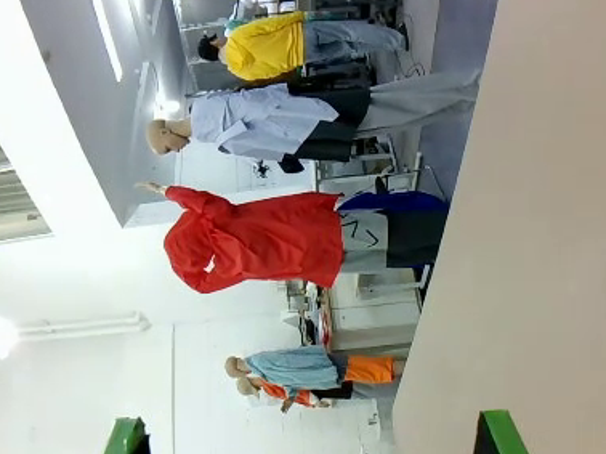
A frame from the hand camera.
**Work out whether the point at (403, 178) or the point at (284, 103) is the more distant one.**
The point at (403, 178).

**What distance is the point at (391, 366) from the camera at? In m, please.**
4.8 m.

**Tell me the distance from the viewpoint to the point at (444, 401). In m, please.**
0.8 m.

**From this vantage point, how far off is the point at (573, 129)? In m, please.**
0.4 m.

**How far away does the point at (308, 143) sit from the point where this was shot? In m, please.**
2.6 m.

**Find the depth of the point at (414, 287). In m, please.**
5.4 m.

